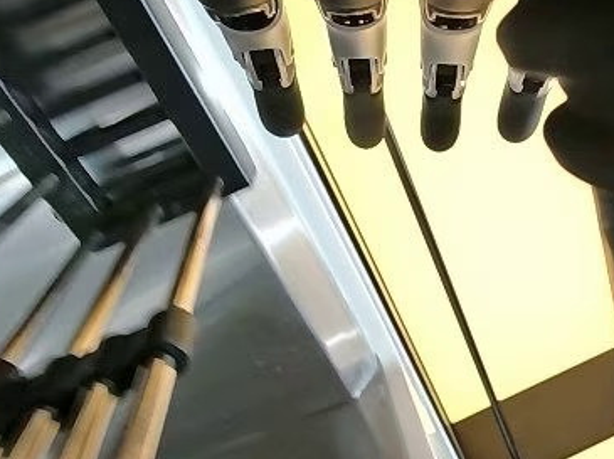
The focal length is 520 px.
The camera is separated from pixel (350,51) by 15 cm.
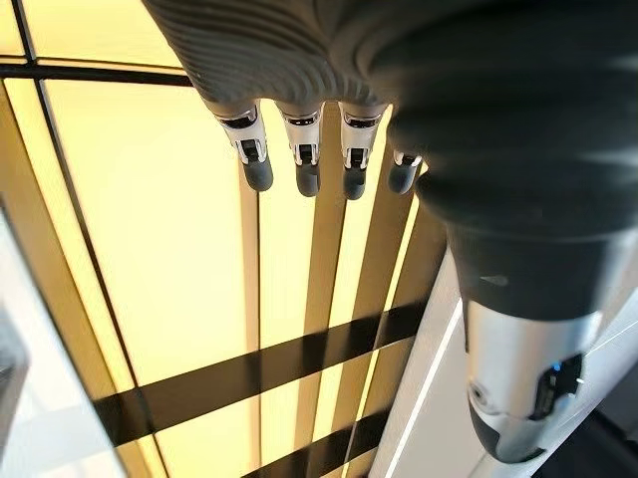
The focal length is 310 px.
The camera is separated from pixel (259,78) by 8 cm.
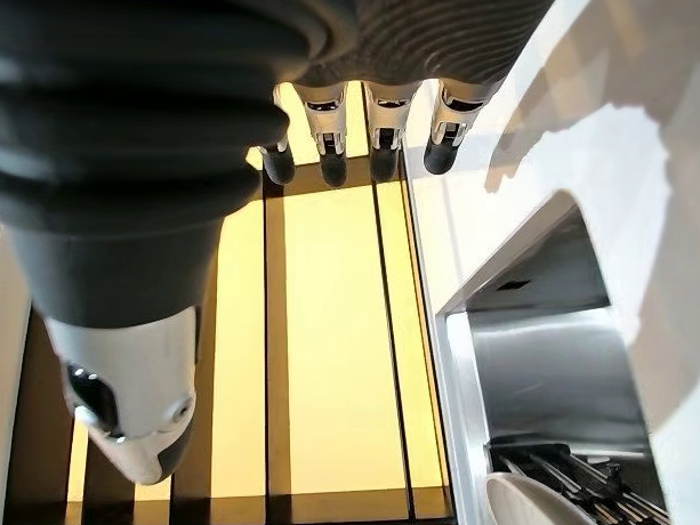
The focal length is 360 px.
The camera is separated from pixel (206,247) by 6 cm.
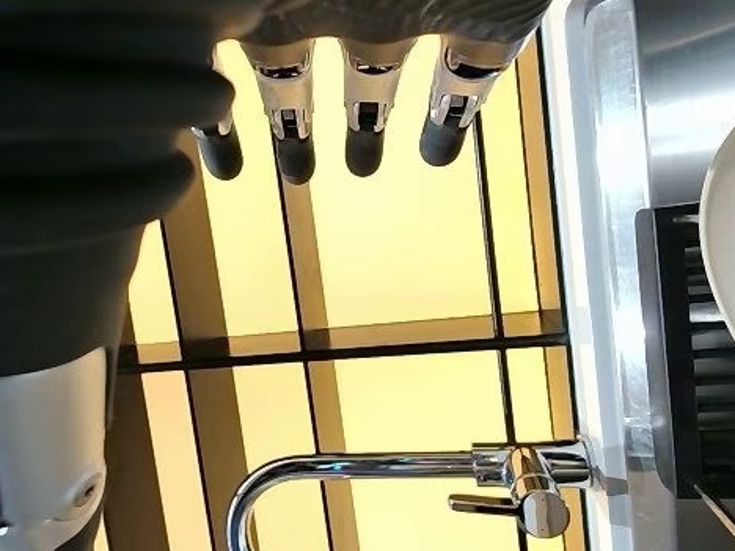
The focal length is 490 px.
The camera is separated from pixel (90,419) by 7 cm.
